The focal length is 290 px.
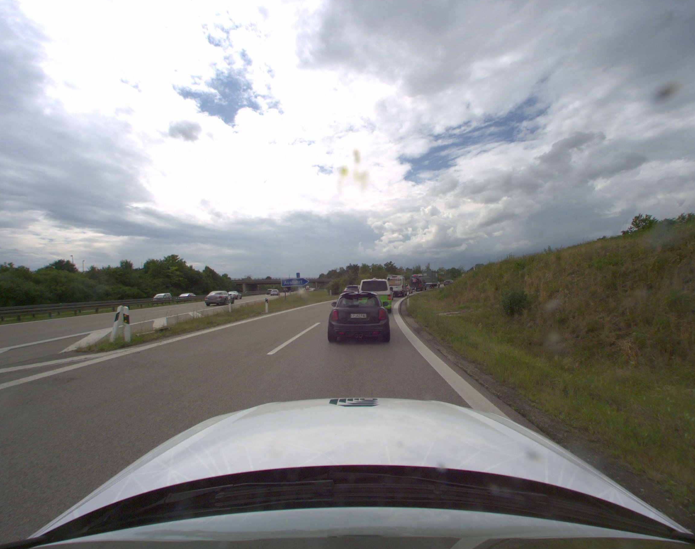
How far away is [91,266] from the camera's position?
185 ft

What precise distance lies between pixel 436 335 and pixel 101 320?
18.9m

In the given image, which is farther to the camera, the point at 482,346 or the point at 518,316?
the point at 518,316

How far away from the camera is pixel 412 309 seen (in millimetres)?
16429

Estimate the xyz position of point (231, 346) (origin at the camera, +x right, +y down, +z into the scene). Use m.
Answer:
(-3.09, 1.90, 7.79)

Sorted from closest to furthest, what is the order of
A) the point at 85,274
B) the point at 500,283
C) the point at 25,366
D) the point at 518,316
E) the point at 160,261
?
1. the point at 25,366
2. the point at 518,316
3. the point at 500,283
4. the point at 85,274
5. the point at 160,261

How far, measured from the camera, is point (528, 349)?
8.03 metres

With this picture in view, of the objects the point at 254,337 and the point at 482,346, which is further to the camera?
the point at 254,337

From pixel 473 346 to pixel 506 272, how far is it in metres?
12.8

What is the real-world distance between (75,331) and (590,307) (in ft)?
60.0

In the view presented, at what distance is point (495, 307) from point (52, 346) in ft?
53.8

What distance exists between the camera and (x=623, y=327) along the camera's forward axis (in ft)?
23.6

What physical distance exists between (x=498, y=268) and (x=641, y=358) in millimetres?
15113

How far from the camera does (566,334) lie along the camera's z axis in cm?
827

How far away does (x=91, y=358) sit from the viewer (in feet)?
21.7

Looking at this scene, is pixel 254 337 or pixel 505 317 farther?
pixel 505 317

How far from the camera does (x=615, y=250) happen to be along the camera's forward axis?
10.9 metres

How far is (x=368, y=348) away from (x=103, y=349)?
6727 millimetres

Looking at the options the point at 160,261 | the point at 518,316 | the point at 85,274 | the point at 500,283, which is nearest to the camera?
the point at 518,316

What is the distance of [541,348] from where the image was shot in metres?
8.04

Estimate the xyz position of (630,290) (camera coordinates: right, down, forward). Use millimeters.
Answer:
(7932, 450, 8185)

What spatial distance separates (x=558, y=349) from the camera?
774 cm

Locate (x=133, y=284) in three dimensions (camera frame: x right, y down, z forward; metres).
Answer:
(-44.31, 2.19, 61.38)
